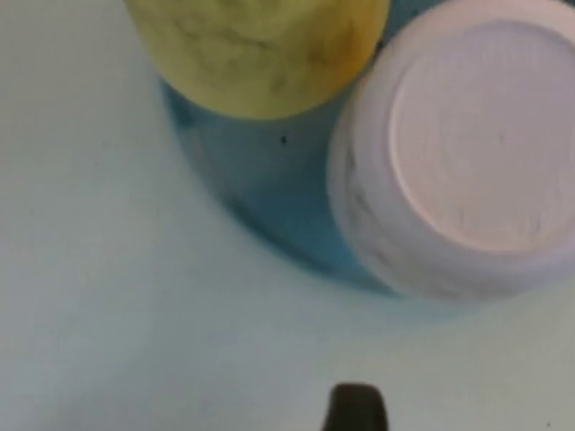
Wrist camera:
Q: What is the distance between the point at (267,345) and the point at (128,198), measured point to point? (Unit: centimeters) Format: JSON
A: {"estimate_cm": 7.6}
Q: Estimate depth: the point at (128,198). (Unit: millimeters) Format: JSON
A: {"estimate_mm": 336}
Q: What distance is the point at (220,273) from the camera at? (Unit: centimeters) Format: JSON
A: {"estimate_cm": 33.2}
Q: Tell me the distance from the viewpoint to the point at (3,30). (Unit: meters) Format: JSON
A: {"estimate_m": 0.343}
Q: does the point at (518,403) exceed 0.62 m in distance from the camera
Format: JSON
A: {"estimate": false}
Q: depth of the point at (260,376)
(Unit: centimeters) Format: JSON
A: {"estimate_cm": 32.9}
